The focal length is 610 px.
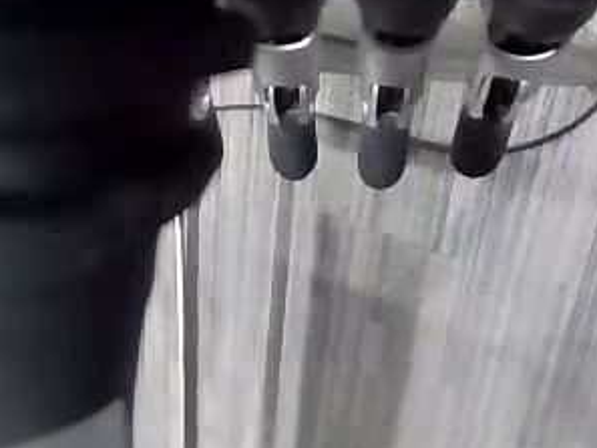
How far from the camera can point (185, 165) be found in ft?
0.202

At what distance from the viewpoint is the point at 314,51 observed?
14.9cm

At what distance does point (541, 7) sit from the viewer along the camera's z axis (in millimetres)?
93

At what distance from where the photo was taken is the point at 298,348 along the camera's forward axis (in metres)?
0.852

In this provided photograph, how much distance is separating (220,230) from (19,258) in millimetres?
869

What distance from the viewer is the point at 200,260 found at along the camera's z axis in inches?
37.44

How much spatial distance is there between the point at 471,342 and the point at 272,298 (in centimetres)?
29.7

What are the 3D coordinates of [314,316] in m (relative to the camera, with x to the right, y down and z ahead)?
(0.023, 0.126, 0.829)

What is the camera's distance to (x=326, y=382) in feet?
2.726

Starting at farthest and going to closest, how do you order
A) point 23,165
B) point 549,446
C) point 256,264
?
1. point 256,264
2. point 549,446
3. point 23,165

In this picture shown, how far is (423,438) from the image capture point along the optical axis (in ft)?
2.450

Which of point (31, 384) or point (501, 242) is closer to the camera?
point (31, 384)

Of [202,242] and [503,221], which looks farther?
[202,242]

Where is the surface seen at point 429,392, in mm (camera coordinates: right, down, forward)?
(161, 206, 732)

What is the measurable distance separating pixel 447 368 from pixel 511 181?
0.231 metres

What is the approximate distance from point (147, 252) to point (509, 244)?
0.633 metres

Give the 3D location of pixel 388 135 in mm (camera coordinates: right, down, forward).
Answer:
(25, -24, 172)

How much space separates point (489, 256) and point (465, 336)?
9.9 centimetres

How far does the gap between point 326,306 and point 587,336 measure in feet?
1.070

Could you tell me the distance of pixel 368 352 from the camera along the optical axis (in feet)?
2.560

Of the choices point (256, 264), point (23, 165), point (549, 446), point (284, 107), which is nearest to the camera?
point (23, 165)

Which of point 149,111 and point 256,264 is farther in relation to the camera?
point 256,264

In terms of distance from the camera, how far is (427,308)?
72.0 cm
